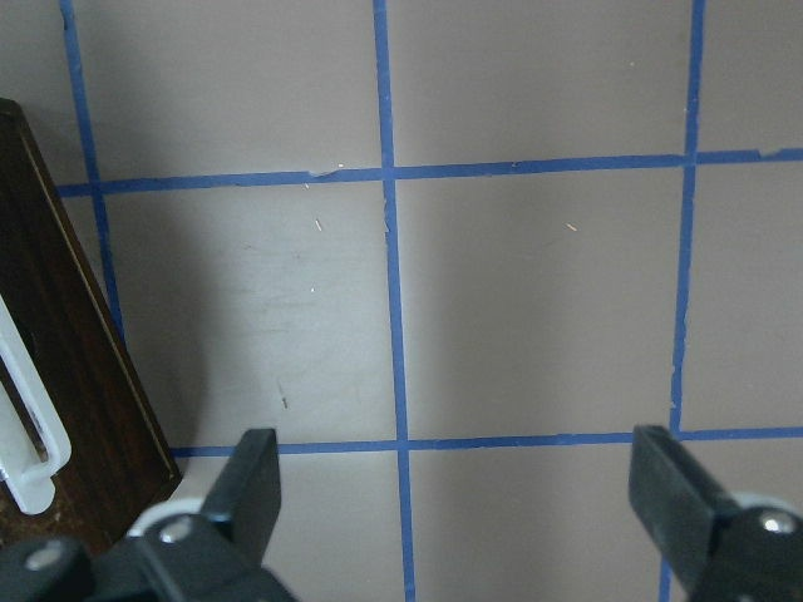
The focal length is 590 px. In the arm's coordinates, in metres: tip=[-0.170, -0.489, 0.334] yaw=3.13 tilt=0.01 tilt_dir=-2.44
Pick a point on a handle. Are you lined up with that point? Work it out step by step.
Handle: at (26, 475)
Spot straight below the gripper: (431, 266)
Gap right in the image ≈ -0.242 m
Gap up in the image ≈ -0.095 m
Image right, in the arm's axes = (cos(yaw), sin(yaw)) = (cos(3.13), sin(3.13)) = (-1.000, 0.012)
Image up, in the arm's axes = (-sin(yaw), cos(yaw)) = (-0.012, -1.000)
Move = gap right × image right + gap up × image up = -0.242 × (-1.000, 0.012) + (-0.095) × (-0.012, -1.000) = (0.243, 0.092) m
Target = tip + move = (-0.170, -0.489) + (0.243, 0.092) = (0.073, -0.397) m
Distance to move = √(0.243² + 0.092²) = 0.260 m
Lined up (within 0.02 m)? 0.260 ≥ 0.02, so no
